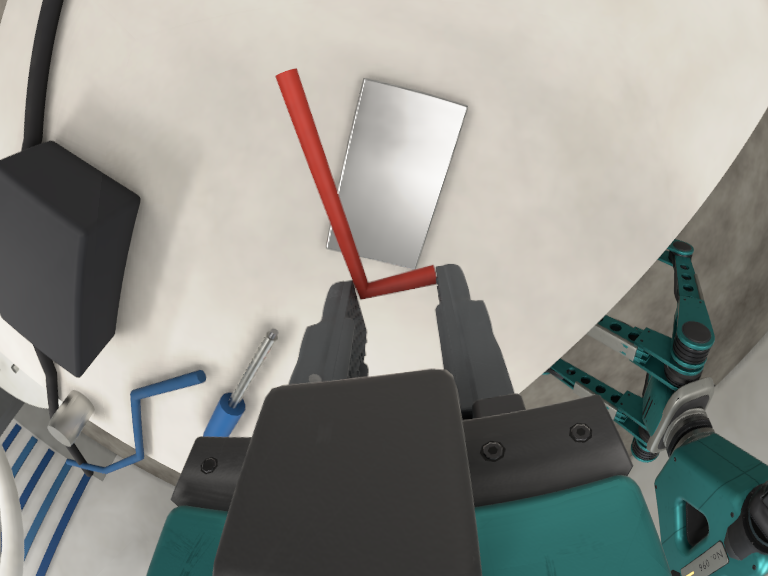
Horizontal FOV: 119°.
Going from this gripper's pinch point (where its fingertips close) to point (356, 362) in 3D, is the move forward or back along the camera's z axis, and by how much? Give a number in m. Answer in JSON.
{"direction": "back", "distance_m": 0.022}

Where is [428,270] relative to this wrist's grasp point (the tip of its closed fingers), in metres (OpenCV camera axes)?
(0.011, -0.012, -0.014)

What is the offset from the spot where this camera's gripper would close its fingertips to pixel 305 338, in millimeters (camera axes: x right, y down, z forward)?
(-33, 12, -36)

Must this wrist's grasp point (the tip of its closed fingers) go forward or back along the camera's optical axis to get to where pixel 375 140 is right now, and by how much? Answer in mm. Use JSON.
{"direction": "forward", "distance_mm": 166}

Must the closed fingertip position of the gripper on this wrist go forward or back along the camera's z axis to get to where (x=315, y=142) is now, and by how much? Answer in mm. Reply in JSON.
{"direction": "back", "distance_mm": 40}

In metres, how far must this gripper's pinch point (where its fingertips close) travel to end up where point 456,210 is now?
0.234

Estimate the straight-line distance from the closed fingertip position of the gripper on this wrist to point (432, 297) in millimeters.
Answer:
267

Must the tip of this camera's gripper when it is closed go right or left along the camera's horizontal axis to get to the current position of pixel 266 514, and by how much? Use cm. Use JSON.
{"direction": "left", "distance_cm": 2.1}

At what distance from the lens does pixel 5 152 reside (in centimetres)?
31.2

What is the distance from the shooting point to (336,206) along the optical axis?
130mm

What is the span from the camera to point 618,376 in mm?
1558

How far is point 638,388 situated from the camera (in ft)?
5.284

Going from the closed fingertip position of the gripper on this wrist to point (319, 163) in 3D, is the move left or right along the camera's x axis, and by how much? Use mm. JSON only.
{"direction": "left", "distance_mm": 29}

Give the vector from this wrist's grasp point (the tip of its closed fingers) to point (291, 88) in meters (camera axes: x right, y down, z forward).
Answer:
(-0.037, -0.071, -0.051)

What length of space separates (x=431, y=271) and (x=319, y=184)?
0.177ft

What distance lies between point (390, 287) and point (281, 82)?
0.087 meters

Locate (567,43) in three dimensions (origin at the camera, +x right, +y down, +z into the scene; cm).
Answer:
(17.6, -23.4, 26.8)

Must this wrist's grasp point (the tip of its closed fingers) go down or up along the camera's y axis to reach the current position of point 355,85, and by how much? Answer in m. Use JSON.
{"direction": "up", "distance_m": 0.192}

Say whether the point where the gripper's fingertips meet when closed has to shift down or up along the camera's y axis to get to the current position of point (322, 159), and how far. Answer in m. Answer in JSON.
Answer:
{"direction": "up", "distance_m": 0.050}
